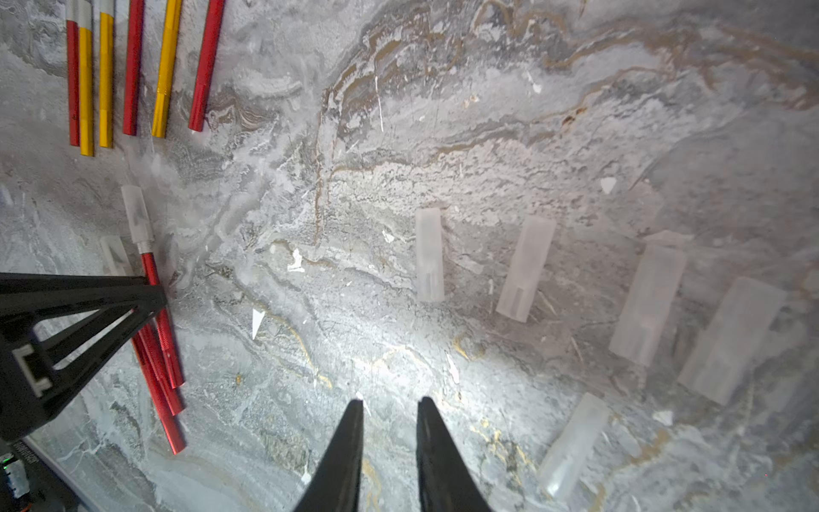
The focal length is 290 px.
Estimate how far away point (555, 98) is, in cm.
12.1
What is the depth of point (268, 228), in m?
0.181
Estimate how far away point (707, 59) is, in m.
0.103
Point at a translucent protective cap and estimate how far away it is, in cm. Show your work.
Pixel: (518, 290)
Endpoints: (510, 317), (542, 218)
Size in pixels = √((542 − 510)² + (317 − 218)²) = 104 px
Physical size ≈ 4.2 cm
Distance from the camera = focal length × physical size ÷ size in pixels = 290 × 4.2 ÷ 104 = 11.7 cm
